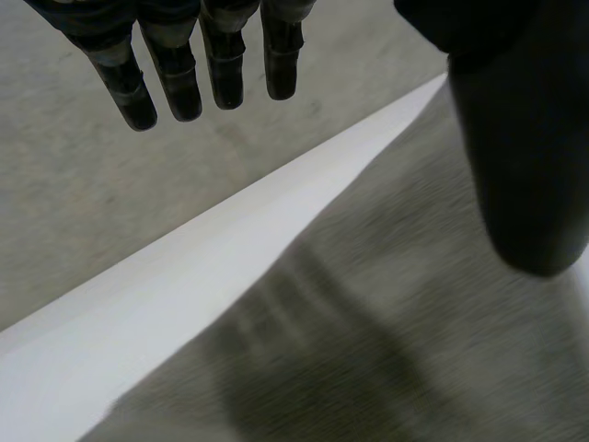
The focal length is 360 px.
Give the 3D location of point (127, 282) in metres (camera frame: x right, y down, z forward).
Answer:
(-0.249, 0.086, 0.533)

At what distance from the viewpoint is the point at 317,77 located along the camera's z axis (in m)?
0.716

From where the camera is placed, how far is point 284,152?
72.3 centimetres

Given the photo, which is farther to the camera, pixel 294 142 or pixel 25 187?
pixel 294 142

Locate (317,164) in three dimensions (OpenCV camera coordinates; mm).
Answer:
(40, -105, 634)

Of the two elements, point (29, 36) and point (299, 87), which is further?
point (299, 87)

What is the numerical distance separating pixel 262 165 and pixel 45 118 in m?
0.361

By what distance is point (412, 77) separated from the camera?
2.646ft

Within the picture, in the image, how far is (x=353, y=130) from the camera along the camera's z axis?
2.405 ft

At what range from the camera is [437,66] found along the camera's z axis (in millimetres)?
827

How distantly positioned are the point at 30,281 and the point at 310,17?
2.232 feet

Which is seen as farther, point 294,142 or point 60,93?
point 294,142

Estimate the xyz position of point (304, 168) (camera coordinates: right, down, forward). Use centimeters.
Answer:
(1.6, -9.8, 64.2)

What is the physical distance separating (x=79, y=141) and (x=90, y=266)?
0.212 m

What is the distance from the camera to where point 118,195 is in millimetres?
617

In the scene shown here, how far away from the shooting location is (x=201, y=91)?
0.633m

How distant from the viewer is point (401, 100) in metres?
0.778

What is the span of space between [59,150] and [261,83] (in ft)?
1.181

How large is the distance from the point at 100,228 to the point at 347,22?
60.7 cm

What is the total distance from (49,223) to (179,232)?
0.204 m

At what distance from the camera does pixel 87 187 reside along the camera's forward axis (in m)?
0.595
